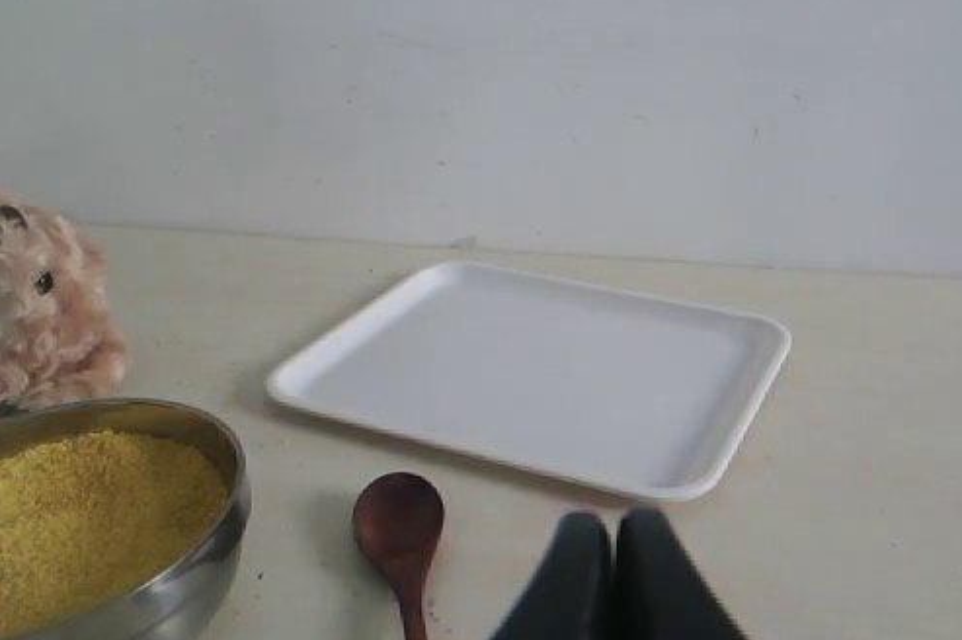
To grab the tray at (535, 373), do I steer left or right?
left

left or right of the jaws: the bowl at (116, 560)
I'm going with left.

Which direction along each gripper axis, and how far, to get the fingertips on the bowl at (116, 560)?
It's 18.0 cm to the left, 13.2 cm down and 20.1 cm forward in the gripper's frame.

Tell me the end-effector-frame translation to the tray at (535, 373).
Using the gripper's own axes, the move from the fingertips to the tray at (535, 373) is 4.3 cm to the left, 14.8 cm down and 40.5 cm forward.

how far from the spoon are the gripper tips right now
I estimate 32.2 cm.

